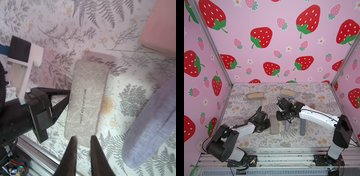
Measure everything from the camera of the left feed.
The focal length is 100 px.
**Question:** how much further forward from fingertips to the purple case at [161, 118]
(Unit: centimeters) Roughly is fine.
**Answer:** 6

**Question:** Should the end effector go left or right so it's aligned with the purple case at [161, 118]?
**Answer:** right

